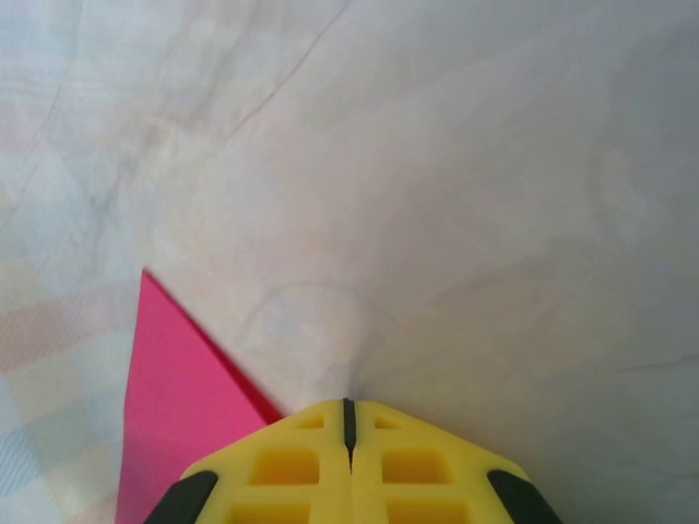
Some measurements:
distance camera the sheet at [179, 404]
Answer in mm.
147 mm
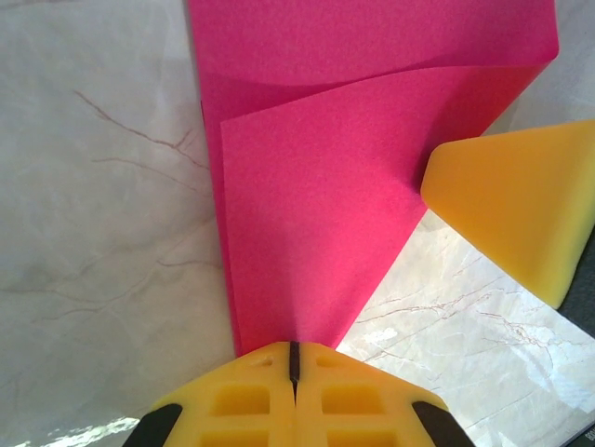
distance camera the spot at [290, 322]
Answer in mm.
86 mm
